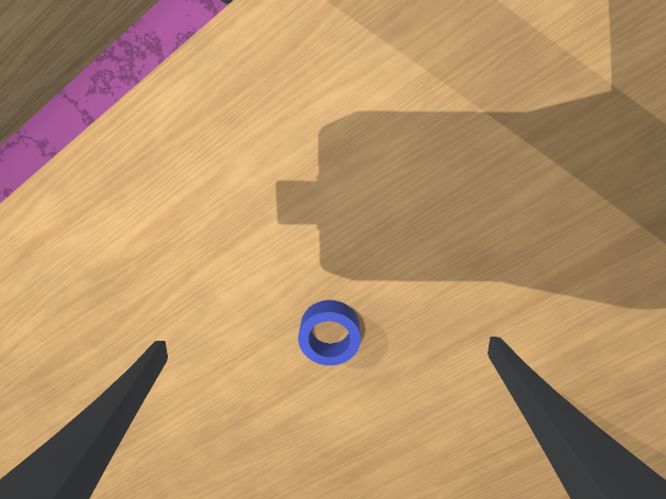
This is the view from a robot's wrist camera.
Judging from the image, how far is the surface at 483,464 from the surface at 444,254 (centimeters)? Just the number. -> 21.5
In this photo, does the surface at 643,388 lie less than 16 centimetres from the point the shot was taken from? -> no
Which one is less deep in the scene, the surface at 444,254 or the surface at 431,444? -> surface at 444,254
How far are the surface at 431,444 and the surface at 19,366 from each other (centimeters)? Just the number. -> 36.4
How long would a straight line from the surface at 473,491 to the surface at 231,485 be (centimeters)? Just the number. -> 23.1
